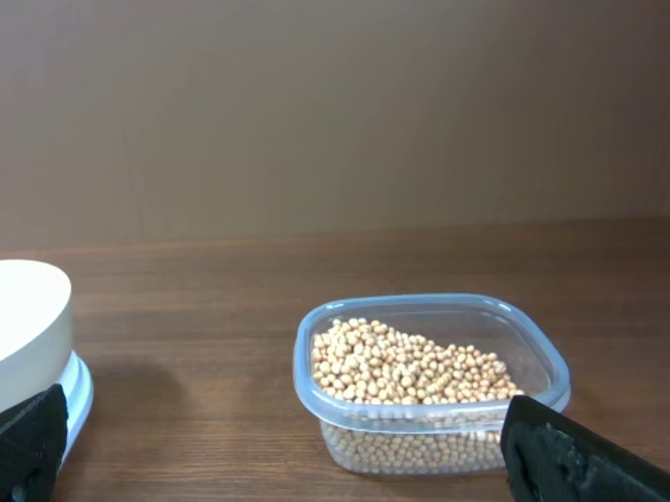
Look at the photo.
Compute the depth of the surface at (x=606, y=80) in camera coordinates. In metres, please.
0.581 metres
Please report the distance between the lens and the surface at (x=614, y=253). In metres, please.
0.570 metres
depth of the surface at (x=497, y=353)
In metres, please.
0.340 metres
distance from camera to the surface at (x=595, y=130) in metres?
0.609 metres
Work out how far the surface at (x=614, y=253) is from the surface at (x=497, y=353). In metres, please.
0.321 metres
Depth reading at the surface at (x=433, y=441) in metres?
0.263 metres
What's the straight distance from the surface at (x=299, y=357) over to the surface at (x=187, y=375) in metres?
0.141 metres
